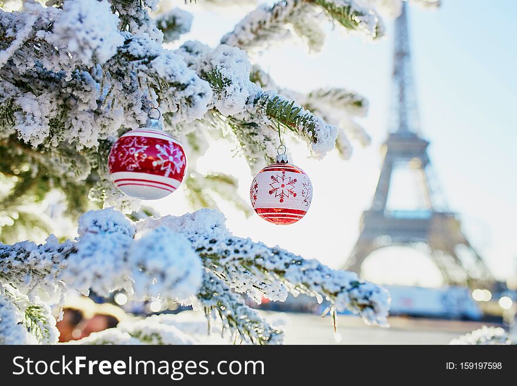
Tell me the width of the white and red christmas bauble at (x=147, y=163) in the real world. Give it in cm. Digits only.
8.0

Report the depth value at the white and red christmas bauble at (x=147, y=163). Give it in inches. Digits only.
25.0

